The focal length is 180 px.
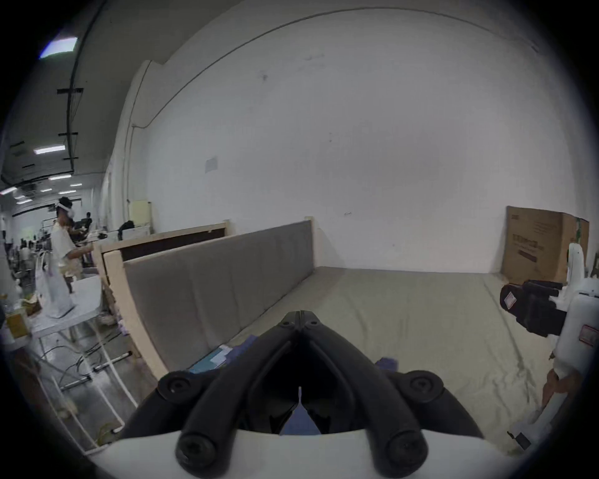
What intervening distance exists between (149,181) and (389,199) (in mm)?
3846

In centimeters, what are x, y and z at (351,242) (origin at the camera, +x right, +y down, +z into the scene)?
(36.7, 1.3, 121.8)

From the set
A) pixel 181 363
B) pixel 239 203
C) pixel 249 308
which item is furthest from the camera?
pixel 239 203

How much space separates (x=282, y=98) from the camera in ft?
3.976

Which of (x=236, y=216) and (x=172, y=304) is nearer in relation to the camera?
(x=172, y=304)

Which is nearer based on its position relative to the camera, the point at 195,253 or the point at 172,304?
the point at 172,304

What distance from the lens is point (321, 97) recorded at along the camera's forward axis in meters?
1.086

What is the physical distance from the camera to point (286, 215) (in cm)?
138.8

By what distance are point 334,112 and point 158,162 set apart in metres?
2.940

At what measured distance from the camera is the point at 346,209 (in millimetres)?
1190

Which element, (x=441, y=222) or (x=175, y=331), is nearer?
(x=175, y=331)

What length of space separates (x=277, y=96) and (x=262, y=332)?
1.737m

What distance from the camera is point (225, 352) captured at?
1.528 feet

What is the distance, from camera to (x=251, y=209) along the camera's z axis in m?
1.518

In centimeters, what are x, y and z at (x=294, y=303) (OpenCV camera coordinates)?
(-2.5, 29.9, 80.2)

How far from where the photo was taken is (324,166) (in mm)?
1194

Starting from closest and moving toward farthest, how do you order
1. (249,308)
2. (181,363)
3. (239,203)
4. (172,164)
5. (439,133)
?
(181,363)
(249,308)
(439,133)
(239,203)
(172,164)

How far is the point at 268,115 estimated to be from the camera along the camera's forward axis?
1.295 meters

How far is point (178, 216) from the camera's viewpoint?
209.2 cm

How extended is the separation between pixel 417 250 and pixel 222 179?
5.939 feet

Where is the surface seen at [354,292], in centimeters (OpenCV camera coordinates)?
(28.2, 27.0, 85.6)

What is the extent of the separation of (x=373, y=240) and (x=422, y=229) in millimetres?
347

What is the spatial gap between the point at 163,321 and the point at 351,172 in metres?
1.257
